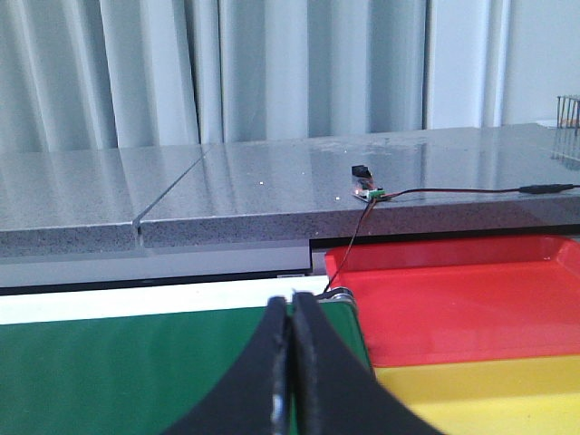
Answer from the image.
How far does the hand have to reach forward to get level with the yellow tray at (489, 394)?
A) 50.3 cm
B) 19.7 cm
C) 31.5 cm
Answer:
B
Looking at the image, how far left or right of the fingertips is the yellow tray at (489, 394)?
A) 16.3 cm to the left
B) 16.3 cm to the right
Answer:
B
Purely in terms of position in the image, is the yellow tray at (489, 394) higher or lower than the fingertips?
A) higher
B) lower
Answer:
B
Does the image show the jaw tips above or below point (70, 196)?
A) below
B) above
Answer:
A
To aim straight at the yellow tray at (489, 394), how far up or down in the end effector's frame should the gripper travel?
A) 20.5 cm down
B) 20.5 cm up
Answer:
A
